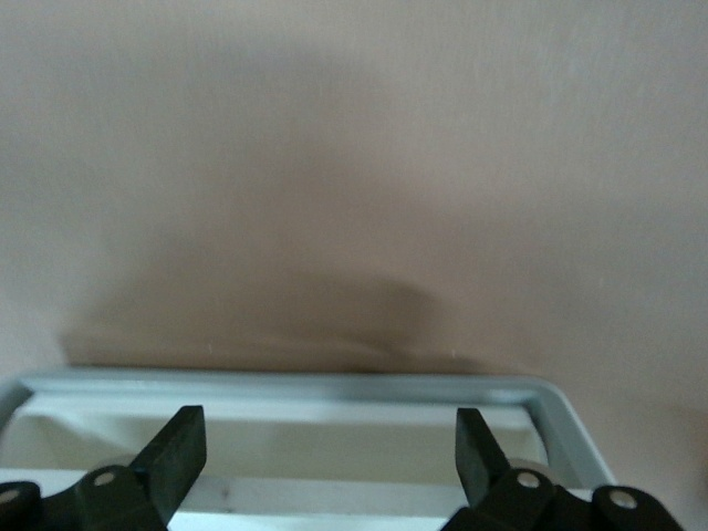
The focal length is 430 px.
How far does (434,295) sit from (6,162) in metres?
0.200

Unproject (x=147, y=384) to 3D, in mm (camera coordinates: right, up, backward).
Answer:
(-106, -58, -216)

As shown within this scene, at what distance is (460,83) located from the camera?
16.0 centimetres

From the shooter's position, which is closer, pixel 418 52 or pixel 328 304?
pixel 418 52

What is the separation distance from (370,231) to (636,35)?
0.119m

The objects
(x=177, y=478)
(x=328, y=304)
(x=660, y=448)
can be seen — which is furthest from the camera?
(x=660, y=448)

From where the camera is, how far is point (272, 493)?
14.3cm

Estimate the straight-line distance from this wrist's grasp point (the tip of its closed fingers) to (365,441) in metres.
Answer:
0.049

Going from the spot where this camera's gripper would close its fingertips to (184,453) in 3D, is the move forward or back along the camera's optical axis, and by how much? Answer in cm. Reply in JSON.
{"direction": "back", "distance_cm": 3.2}

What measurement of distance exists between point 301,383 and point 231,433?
0.136 feet

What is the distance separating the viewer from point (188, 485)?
13.6 cm

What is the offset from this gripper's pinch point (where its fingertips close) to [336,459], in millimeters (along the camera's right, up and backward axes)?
(0, -32, -49)

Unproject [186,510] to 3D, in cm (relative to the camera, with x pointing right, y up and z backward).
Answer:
(-5.5, -7.8, -13.7)

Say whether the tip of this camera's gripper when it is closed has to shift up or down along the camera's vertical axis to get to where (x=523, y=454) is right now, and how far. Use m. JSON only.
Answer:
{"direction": "down", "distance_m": 0.025}

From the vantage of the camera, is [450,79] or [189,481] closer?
[189,481]

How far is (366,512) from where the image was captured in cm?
13.9

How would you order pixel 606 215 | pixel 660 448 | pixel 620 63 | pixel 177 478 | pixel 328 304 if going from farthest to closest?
pixel 660 448 > pixel 328 304 > pixel 606 215 > pixel 620 63 > pixel 177 478

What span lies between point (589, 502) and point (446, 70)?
0.471 feet

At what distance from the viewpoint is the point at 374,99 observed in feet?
0.539

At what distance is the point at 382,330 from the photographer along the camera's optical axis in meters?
0.209

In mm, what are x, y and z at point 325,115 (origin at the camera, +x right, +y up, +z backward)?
(-12, 61, -168)

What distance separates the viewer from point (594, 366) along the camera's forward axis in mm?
208

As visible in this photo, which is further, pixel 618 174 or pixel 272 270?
pixel 272 270

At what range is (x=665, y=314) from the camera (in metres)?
0.193

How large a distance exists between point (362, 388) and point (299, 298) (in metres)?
0.055

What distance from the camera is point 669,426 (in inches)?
8.67

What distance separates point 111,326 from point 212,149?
113 millimetres
